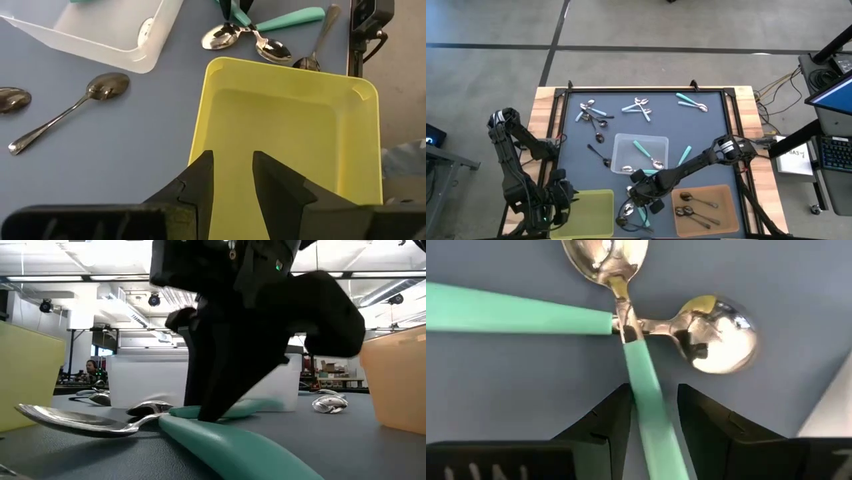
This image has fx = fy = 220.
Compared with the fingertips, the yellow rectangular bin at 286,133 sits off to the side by 8.4 centimetres to the right.
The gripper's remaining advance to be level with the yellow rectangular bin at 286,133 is 16.5 centimetres.
